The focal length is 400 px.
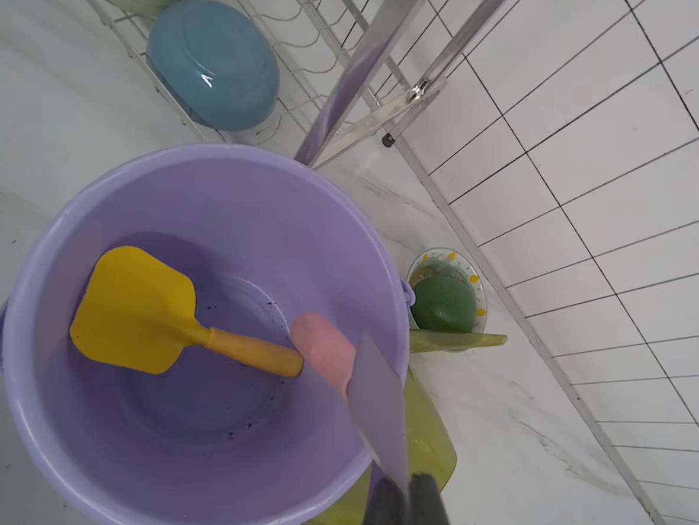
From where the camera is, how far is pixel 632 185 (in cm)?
40.8

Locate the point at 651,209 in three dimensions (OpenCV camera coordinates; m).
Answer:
(0.341, -0.056, 0.405)

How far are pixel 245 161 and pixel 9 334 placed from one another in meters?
0.140

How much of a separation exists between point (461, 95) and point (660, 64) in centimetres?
22.1

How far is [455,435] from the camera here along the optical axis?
0.478m

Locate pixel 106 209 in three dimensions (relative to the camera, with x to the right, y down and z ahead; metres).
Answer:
(-0.127, -0.026, 0.235)

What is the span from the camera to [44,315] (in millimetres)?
213

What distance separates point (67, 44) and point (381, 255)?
36.9 centimetres

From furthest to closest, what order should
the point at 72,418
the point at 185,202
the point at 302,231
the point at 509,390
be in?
the point at 509,390 → the point at 302,231 → the point at 185,202 → the point at 72,418

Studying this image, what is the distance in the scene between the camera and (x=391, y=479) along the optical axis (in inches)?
3.42

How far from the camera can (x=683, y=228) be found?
39.1 cm

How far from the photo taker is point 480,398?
510mm

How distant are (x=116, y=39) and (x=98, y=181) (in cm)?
29.6

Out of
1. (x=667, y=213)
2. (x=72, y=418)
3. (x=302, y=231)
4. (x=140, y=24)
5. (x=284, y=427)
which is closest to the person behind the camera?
(x=72, y=418)

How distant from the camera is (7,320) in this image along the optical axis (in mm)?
199

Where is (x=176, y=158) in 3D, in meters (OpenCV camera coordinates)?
(-0.097, -0.055, 0.247)

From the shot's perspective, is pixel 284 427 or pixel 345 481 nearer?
pixel 345 481

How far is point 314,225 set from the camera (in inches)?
12.41

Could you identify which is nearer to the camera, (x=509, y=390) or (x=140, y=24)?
(x=140, y=24)

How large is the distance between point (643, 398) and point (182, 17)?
28.12 inches

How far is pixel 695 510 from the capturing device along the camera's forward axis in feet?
1.845

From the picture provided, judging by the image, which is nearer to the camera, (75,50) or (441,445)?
(441,445)

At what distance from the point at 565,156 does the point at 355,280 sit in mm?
313
